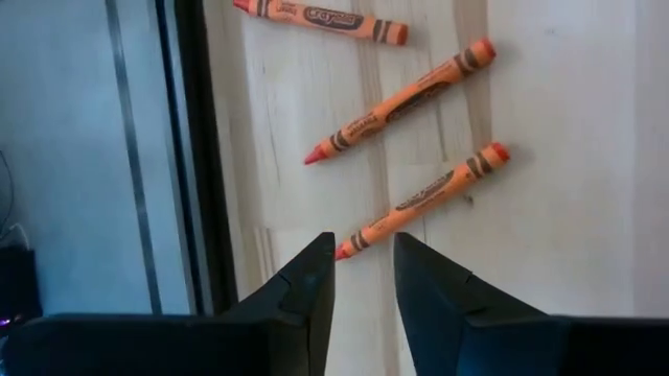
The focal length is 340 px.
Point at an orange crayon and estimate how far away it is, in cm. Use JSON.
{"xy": [473, 61], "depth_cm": 12.2}
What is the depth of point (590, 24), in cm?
11.0
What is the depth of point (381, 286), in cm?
15.4
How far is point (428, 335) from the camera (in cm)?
7.6
